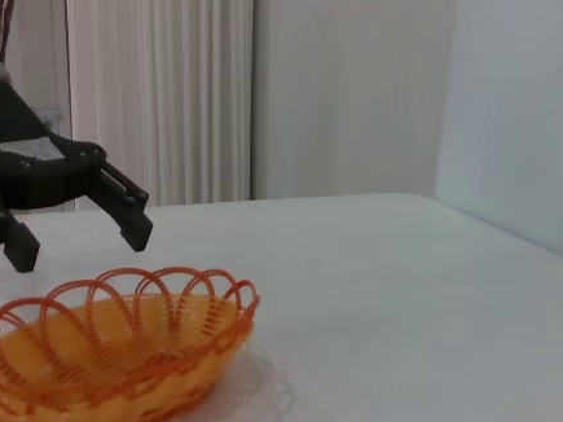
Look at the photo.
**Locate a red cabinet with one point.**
No red cabinet visible.

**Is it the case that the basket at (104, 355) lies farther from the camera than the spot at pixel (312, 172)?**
No.

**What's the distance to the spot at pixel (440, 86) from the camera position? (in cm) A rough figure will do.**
About 99 cm.

